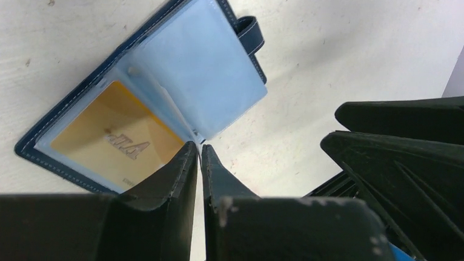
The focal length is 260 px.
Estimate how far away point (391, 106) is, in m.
0.16
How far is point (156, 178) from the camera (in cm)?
9.1
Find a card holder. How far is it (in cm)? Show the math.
Pixel: (178, 82)
Opposite edges: (72, 181), (250, 16)
Span in the image = sqrt((250 - 72)^2 + (181 - 16)^2) = 243 px
True span: about 17.1 cm
Depth = focal length * true span / span in the image = 260 * 17.1 / 243 = 18.3 cm
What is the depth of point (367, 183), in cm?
14.5
